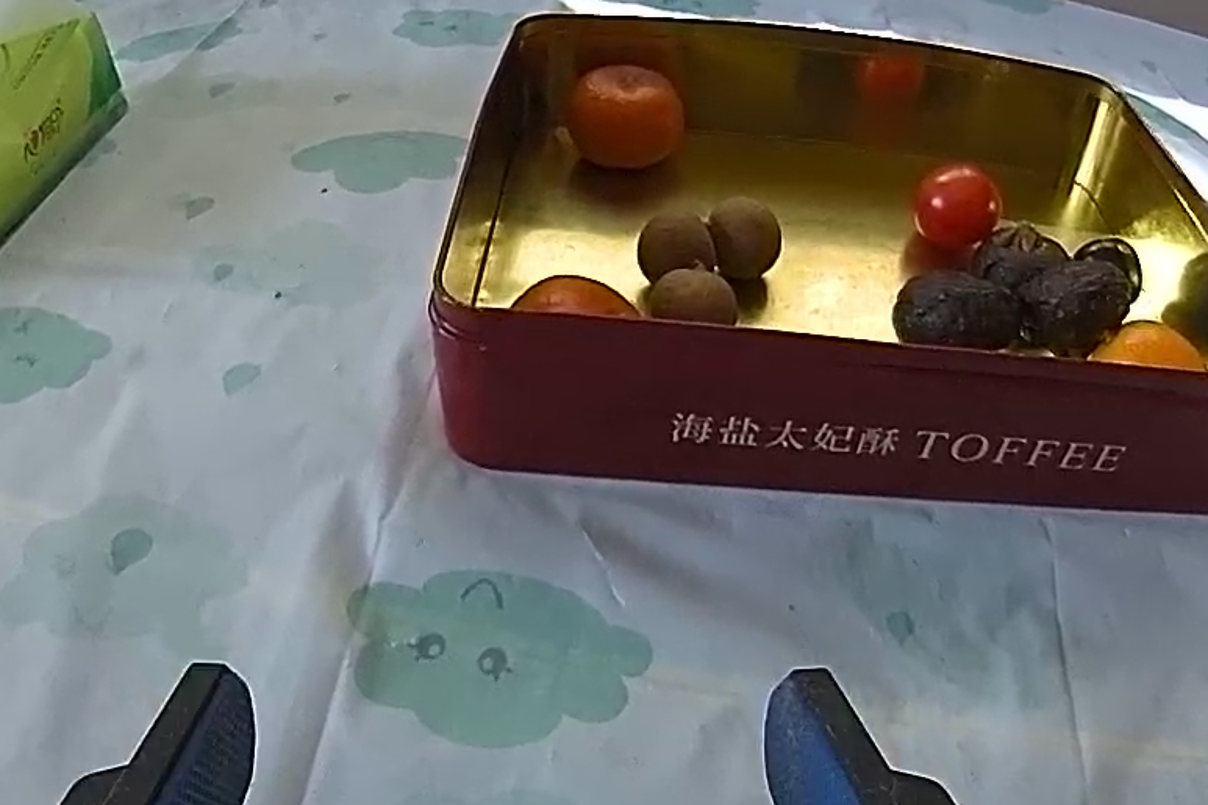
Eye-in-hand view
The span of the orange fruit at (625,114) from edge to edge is 4.3 cm.
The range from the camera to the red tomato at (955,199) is 29.1 cm.
